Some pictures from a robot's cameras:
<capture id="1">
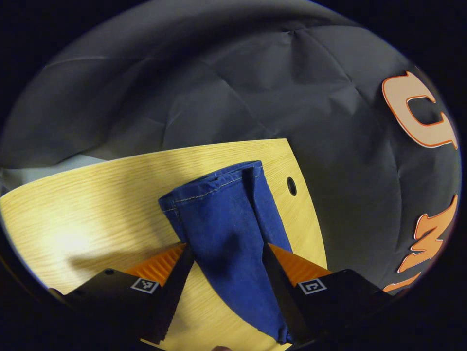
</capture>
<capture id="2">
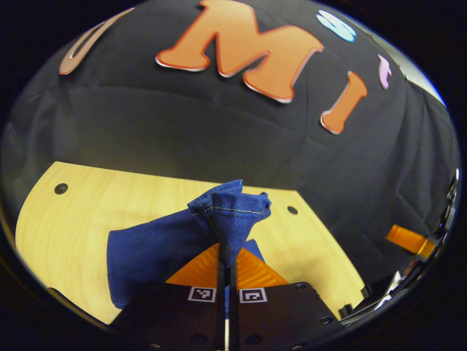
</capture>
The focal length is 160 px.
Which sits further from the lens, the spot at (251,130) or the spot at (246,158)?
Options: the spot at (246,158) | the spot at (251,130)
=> the spot at (246,158)
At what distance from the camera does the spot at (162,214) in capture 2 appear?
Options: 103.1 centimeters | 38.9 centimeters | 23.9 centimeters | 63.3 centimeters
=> 38.9 centimeters
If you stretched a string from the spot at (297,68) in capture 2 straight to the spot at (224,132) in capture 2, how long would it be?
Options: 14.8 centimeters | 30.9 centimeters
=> 30.9 centimeters
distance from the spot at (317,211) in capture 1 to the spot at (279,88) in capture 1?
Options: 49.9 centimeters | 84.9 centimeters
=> 49.9 centimeters
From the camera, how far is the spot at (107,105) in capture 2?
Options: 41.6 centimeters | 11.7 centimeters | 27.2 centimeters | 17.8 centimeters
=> 27.2 centimeters
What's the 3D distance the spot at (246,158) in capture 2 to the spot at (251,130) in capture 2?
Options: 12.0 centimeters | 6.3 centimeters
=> 12.0 centimeters
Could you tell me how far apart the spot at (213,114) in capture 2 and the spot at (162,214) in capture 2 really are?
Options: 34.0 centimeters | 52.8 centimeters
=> 34.0 centimeters
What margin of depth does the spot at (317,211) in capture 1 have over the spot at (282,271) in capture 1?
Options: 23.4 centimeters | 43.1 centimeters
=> 43.1 centimeters
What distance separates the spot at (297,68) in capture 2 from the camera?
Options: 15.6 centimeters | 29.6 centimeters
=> 29.6 centimeters
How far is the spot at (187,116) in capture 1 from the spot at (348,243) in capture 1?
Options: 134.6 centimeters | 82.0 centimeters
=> 82.0 centimeters
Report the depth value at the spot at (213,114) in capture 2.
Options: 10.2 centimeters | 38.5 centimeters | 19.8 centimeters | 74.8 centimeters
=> 38.5 centimeters
